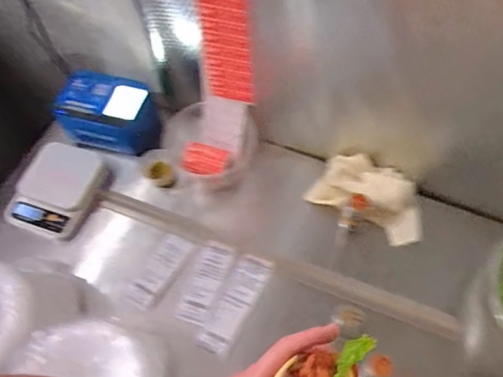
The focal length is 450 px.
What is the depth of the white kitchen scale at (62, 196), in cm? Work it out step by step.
Edge pixels: (82, 148), (34, 233)
Real span ≈ 18.7 cm
Apparent span = √((82 - 34)² + (233 - 148)²) = 98 px
Distance = focal length × real span / apparent span = 450 × 18.7 / 98 = 85.9 cm
